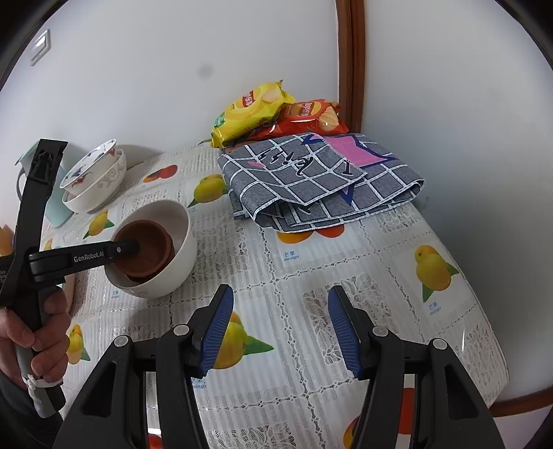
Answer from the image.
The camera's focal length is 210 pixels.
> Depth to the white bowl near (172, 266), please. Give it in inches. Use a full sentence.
The estimated depth of the white bowl near (172, 266) from the camera is 6.9 inches.
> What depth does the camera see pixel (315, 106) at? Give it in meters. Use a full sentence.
The z-distance from the camera to pixel (315, 106) is 0.371 meters.
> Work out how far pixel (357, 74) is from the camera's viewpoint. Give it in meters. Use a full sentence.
Pixel (357, 74) has a depth from the camera of 0.411 meters.
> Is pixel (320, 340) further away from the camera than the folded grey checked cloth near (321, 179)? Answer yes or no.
no
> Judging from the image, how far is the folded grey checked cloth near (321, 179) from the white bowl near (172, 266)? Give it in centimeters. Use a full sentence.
From the folded grey checked cloth near (321, 179) to the white bowl near (172, 266) it is 21.2 centimeters.
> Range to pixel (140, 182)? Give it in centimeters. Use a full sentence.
In this image, the depth of pixel (140, 182) is roughly 38.1 centimeters.
